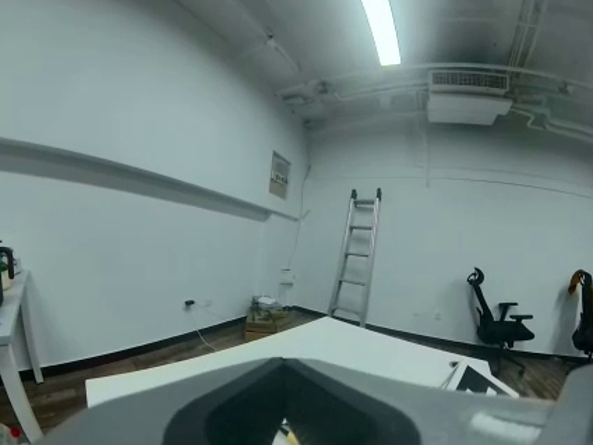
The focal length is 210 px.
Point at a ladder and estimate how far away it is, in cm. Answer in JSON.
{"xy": [355, 229], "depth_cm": 266.4}
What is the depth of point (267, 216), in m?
2.617
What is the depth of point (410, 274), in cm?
229.5
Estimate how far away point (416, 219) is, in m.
2.282
